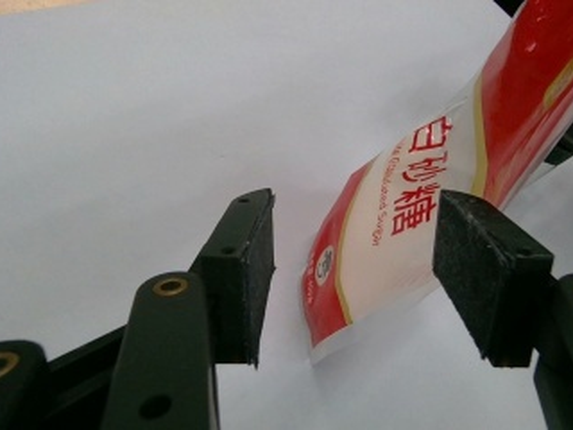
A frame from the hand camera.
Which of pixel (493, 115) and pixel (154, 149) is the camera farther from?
Pixel (154, 149).

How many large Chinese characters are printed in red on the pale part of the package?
There are three large red characters.

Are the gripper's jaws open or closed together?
Open

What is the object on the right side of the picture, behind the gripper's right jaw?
It is a red-and-white plastic bag of white granulated sugar.

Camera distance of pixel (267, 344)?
Roughly 0.215 m.

